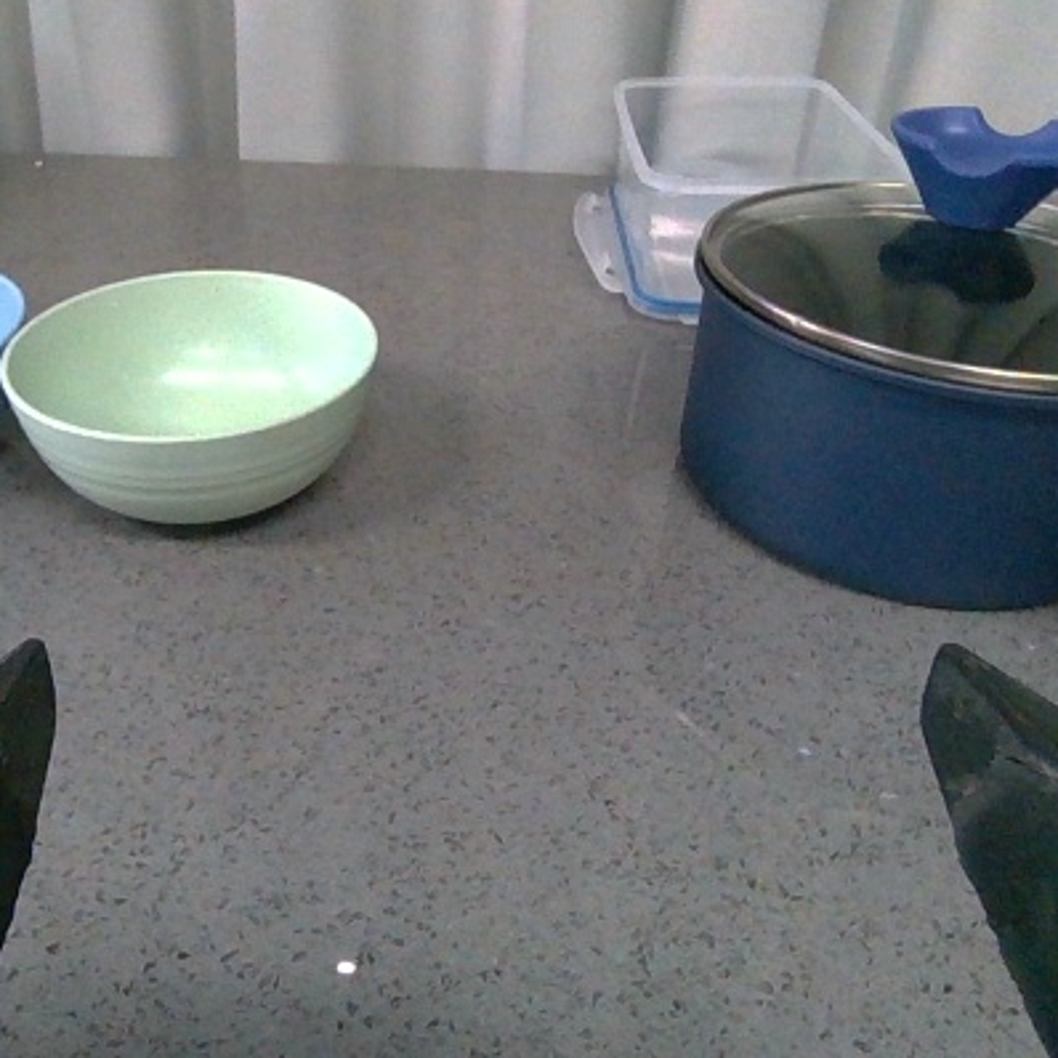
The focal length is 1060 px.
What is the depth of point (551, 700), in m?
0.31
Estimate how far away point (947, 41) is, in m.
0.68
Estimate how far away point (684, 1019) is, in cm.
22.7
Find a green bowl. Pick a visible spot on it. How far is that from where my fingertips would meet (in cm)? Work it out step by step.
Where the fingertips would meet: at (464, 670), depth: about 10.0 cm
Green bowl: at (195, 394), depth: about 43.3 cm
Forward = object depth - fingertip depth = 43.3 - 10.0 = 33.3 cm
Right of the fingertips: about -8.4 cm
Down from the fingertips: about -3.8 cm
Straight-line distance = sqrt(forward^2 + right^2 + down^2) = sqrt(33.3^2 + (-8.4)^2 + (-3.8)^2) = 34.6 cm
